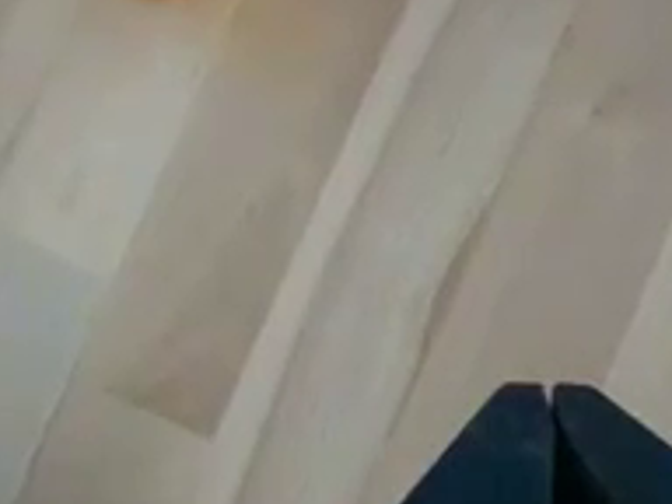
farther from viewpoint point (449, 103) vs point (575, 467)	Point (449, 103)
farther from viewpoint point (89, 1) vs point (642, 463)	Point (89, 1)
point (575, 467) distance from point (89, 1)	29.8 centimeters
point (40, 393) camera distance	34.2 centimeters
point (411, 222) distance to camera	32.0 centimeters
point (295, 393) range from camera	32.3 centimeters
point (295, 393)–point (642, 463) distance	24.2 centimeters
